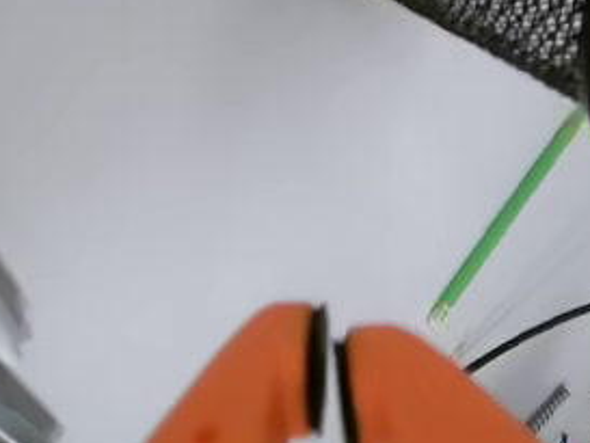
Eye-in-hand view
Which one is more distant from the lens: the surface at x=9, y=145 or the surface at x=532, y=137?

The surface at x=532, y=137

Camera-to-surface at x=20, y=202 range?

19.3 cm

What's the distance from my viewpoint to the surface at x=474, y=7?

14.2 cm

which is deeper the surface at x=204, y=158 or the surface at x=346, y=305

The surface at x=346, y=305

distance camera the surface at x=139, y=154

20.7 cm

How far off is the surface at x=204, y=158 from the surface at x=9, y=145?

5.7 cm

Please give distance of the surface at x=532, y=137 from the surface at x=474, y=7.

22.9 cm

